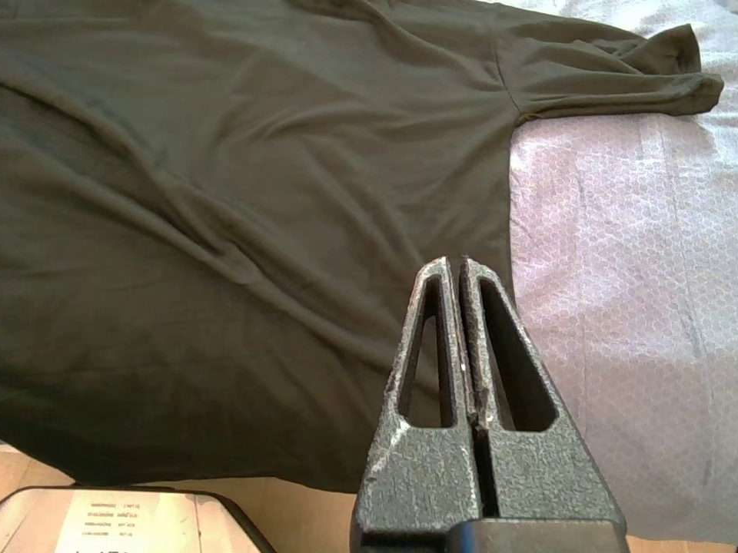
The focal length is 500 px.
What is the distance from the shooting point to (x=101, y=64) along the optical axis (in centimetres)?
47.4

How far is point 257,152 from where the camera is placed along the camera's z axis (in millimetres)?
419

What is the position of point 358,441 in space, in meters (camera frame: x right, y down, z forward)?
(-0.007, 0.115, 0.347)

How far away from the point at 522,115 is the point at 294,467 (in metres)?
0.343

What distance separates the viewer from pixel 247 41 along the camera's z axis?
1.575 ft

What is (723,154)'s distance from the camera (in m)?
0.396

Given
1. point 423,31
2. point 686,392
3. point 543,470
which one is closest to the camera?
point 543,470

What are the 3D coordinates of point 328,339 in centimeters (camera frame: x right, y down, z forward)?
(-2.7, 4.4, 34.6)

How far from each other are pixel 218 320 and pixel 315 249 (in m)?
0.086

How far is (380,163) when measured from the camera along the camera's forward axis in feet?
1.341

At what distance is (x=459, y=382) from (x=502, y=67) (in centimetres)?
43.9

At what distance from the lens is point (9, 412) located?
37.6cm

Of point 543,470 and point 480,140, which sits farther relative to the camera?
point 480,140

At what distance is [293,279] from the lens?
366 mm

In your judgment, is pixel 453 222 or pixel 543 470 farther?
pixel 453 222

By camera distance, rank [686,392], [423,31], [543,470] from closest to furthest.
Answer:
[543,470]
[686,392]
[423,31]

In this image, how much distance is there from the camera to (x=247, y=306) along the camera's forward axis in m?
0.366

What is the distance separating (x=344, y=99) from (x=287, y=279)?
0.590 feet

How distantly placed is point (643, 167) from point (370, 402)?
295mm

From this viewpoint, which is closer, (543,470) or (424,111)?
(543,470)

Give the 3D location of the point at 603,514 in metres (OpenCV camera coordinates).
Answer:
(0.033, 0.033, 0.066)

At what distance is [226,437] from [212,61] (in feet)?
1.104

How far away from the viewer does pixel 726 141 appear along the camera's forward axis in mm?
403
